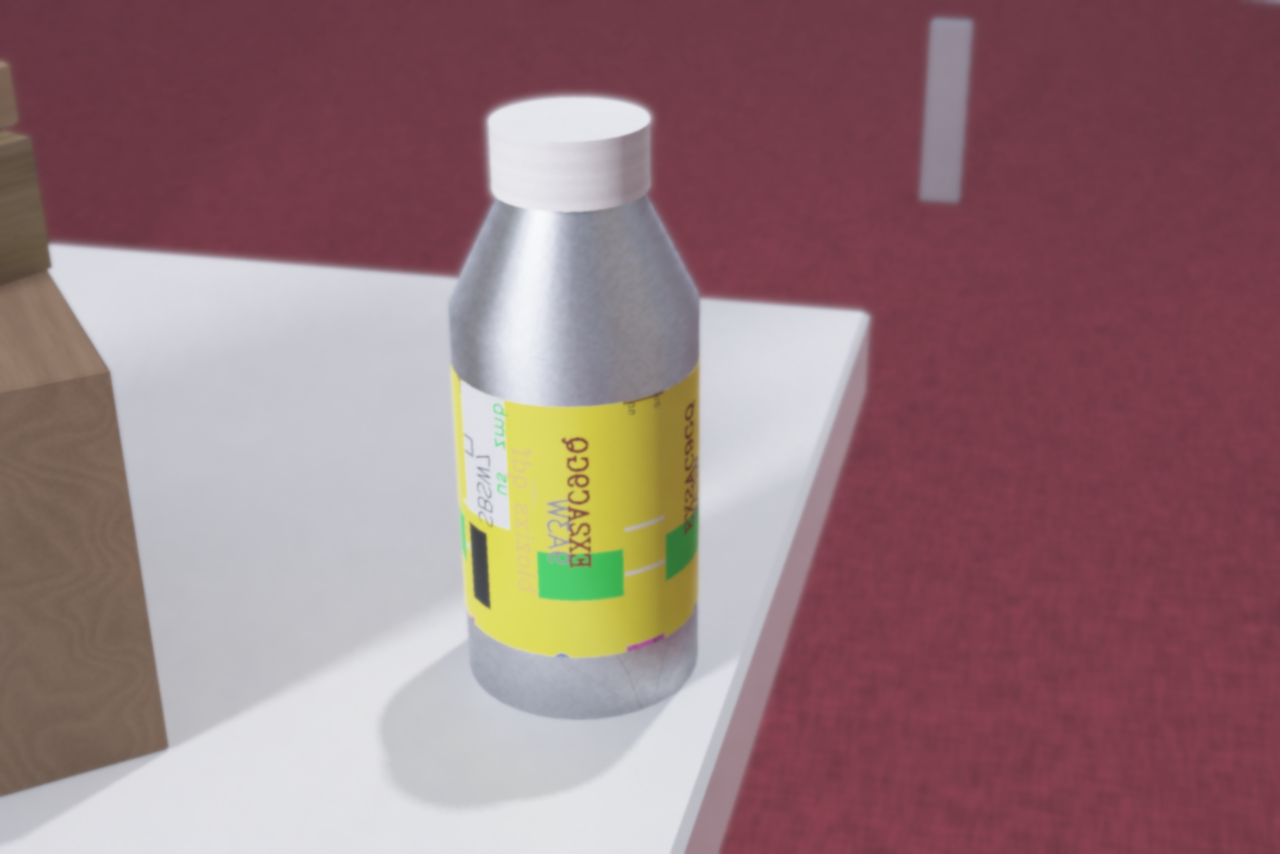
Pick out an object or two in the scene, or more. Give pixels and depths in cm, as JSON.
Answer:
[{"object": "bottle", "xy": [577, 420], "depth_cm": 32.0}]

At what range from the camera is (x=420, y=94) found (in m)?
3.737

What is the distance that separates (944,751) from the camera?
160.8cm

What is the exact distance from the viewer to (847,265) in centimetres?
276.7

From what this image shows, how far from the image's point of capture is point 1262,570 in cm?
189.8

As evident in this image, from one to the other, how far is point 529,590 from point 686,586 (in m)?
0.034

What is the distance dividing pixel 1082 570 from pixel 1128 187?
1404 mm

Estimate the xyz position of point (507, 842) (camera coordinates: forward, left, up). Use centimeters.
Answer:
(31.5, 2.4, -7.6)

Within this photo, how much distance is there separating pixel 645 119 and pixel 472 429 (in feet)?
0.220

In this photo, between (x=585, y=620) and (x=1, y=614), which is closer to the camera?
(x=1, y=614)

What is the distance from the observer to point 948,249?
9.285ft

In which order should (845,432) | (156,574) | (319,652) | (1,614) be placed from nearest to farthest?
(1,614)
(319,652)
(156,574)
(845,432)

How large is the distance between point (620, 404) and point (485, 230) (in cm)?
4.2

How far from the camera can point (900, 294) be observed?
2.651 m

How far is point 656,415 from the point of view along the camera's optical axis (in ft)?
1.068

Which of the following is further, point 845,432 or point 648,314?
point 845,432

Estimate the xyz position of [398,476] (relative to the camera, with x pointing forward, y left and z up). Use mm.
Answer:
(446, 62, -13)

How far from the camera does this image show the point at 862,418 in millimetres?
2256
